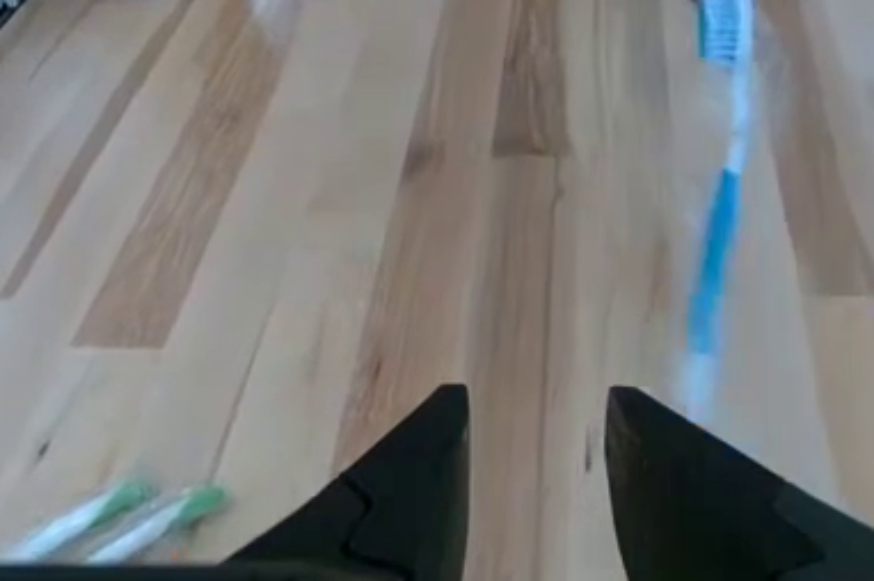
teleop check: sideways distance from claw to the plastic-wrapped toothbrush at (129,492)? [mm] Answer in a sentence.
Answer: The TCP must translate sideways to align with the plastic-wrapped toothbrush at (129,492), by 135 millimeters left.
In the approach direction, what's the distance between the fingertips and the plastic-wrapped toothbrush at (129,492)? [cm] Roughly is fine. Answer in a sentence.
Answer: Depth-wise, along the approach, the plastic-wrapped toothbrush at (129,492) lies in front of the fingers by 13 centimeters.
